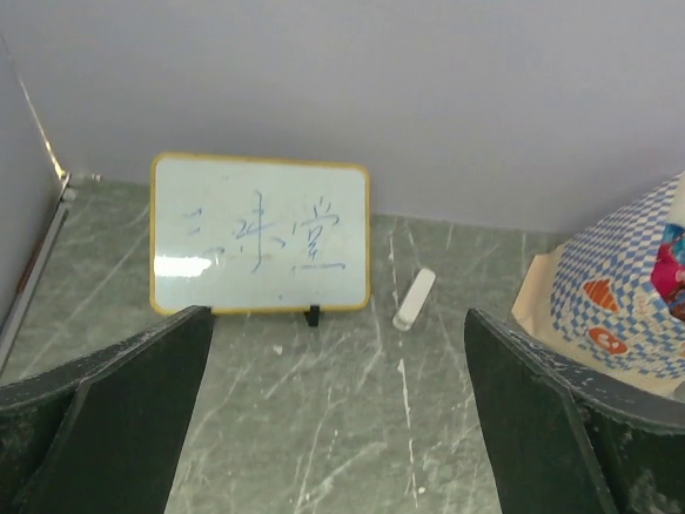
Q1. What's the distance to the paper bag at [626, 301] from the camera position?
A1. Around 54.1 centimetres.

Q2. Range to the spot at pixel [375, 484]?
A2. Around 56.5 centimetres.

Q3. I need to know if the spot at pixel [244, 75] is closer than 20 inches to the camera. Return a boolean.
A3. False

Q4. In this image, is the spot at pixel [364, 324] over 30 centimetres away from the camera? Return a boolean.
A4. True

